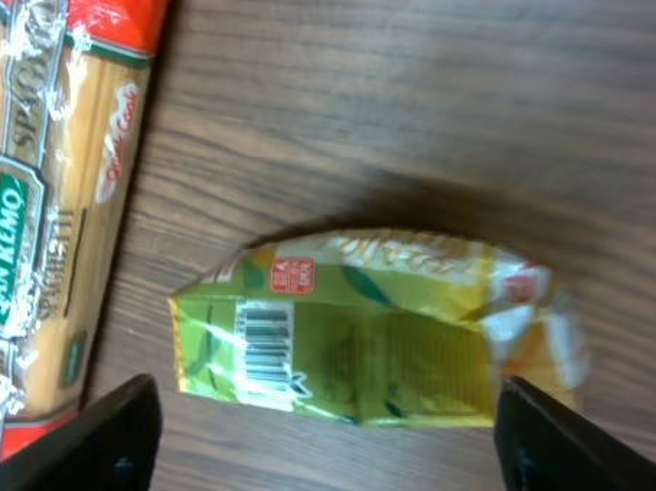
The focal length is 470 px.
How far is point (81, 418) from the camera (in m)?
0.072
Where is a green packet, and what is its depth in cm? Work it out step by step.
Position in the image: (366, 327)
Endpoints: (175, 327), (578, 327)
Size in the image = 578 - 175 = 403 px
Actual size ≈ 13.2 cm
Depth = focal length · actual size / size in the image = 470 · 13.2 / 403 = 15.4 cm
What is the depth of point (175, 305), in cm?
15.9
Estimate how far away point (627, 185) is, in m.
0.163
